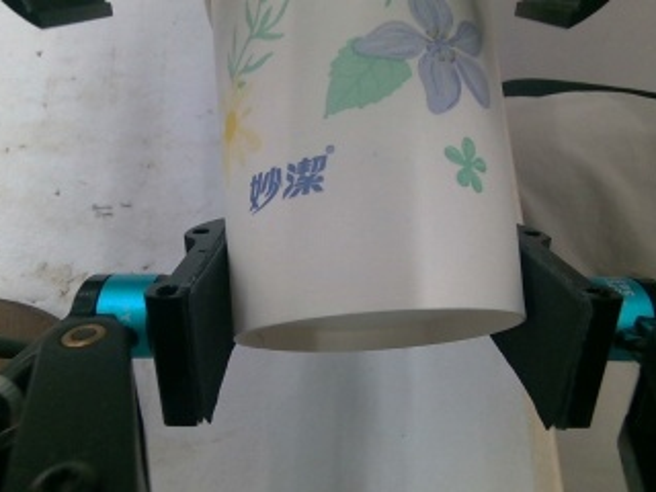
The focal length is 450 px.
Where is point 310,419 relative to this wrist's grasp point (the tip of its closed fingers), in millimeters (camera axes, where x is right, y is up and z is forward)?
(-14, -56, 49)

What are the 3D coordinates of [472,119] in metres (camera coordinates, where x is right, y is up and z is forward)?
(0.022, 0.019, 0.067)

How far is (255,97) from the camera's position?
70mm

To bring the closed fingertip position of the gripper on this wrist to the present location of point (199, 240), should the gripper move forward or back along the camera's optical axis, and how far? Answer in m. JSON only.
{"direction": "back", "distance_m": 0.031}

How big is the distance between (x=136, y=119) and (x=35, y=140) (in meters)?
0.042

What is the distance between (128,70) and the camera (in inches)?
7.72

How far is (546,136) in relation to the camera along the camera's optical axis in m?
0.342

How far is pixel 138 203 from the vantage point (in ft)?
0.592

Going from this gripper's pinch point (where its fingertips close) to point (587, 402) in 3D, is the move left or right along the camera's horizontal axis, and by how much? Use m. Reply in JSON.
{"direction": "right", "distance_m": 0.031}

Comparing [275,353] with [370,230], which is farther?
[275,353]

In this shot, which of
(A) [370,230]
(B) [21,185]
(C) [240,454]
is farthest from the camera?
(B) [21,185]

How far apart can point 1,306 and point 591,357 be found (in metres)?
0.181

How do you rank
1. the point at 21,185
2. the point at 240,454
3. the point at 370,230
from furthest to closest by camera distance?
1. the point at 21,185
2. the point at 240,454
3. the point at 370,230

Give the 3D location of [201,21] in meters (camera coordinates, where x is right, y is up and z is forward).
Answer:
(-0.058, 0.104, 0.204)

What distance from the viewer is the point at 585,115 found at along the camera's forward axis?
0.353 metres

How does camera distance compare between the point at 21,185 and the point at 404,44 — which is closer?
the point at 404,44

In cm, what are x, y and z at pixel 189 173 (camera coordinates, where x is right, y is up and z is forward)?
(-5.8, 3.0, 18.5)

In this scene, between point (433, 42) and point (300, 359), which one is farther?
point (300, 359)

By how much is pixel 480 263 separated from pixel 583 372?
0.073ft

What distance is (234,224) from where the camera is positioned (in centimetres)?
7.3

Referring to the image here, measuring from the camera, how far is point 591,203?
1.102 ft

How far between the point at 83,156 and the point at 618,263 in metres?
0.366

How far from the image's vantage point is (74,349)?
6.1 cm

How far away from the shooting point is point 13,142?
185 millimetres

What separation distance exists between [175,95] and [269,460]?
0.154 meters

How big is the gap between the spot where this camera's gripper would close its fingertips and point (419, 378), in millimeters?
74

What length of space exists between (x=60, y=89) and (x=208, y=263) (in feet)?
0.557
